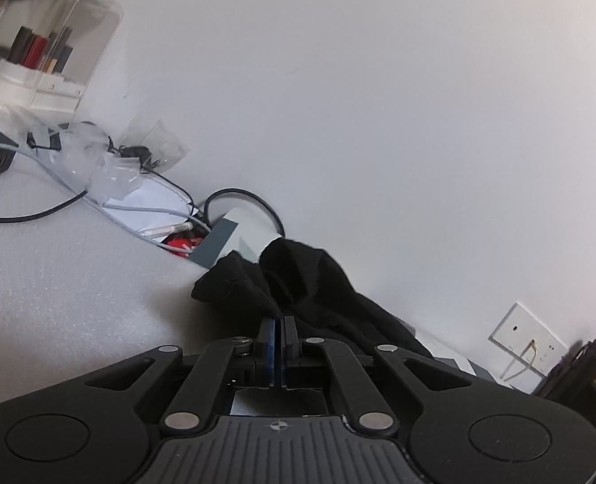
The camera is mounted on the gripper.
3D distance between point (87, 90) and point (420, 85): 55.7cm.
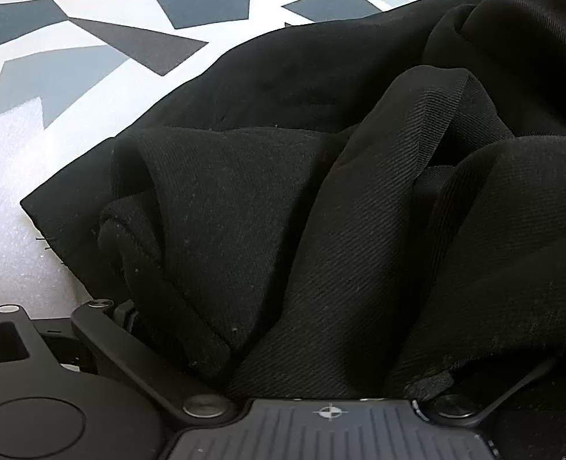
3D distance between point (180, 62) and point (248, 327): 23.0cm.
